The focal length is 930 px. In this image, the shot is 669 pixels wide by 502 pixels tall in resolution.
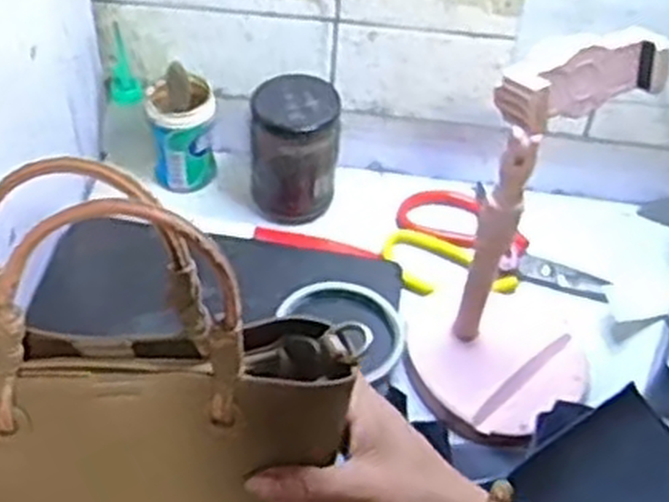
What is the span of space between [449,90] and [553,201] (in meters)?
0.132

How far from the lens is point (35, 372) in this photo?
0.406 metres

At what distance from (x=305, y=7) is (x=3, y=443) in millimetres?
421

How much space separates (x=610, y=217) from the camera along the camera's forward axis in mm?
754

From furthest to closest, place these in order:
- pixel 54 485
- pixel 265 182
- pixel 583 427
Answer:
pixel 265 182
pixel 583 427
pixel 54 485

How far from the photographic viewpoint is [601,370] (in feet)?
2.072

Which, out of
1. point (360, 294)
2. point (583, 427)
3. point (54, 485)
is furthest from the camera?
point (360, 294)

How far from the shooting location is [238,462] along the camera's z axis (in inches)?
16.52

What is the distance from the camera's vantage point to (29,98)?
23.84 inches

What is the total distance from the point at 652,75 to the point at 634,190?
29.9cm

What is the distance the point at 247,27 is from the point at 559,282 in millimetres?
303

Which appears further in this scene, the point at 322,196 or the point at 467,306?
the point at 322,196

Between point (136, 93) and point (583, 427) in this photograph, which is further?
point (136, 93)

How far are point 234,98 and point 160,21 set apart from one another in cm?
8.5

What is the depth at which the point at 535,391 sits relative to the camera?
0.607 meters

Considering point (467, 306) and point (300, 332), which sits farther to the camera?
point (467, 306)

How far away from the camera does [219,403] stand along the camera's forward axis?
1.322 ft

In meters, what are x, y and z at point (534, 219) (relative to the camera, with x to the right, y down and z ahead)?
(0.166, -0.026, 0.797)

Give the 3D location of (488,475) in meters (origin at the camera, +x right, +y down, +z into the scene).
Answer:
(0.095, 0.140, 0.582)

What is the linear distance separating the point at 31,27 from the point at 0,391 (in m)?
0.300

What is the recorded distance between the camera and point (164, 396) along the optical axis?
15.90 inches

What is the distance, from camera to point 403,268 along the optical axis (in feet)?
2.277

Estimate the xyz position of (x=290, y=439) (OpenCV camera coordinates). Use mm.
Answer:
(-20, 86, 418)
